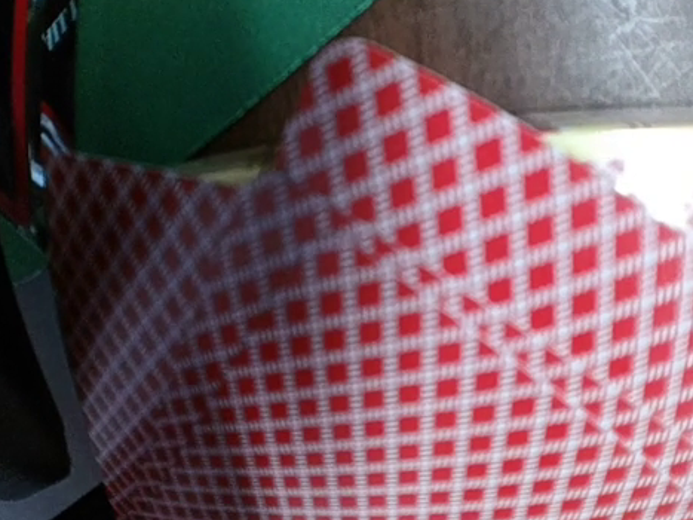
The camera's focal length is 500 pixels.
Q1. Checking: how far is pixel <589, 309> from my camera right now in centimeters? Roughly is fine.
A1. 5

Q2. Would you say pixel <146, 471> sits under 10cm away from the camera? Write 1 for yes and 0 for no.
A2. 1

Q3. camera to pixel <25, 109> distance pls
I need it in centimeters. Roughly is fine.
A3. 6

Q4. How far apart are pixel <146, 471> and pixel <395, 52> in real space, point to point in centimeters? Roughly is fine.
A4. 8

Q5. Now find how far pixel <163, 238> is from pixel <25, 109>. I need it in centimeters. Roughly is fine.
A5. 3

Q6. How much distance separates the camera from pixel <395, 52> in centimeters? Roughly is fine.
A6. 7

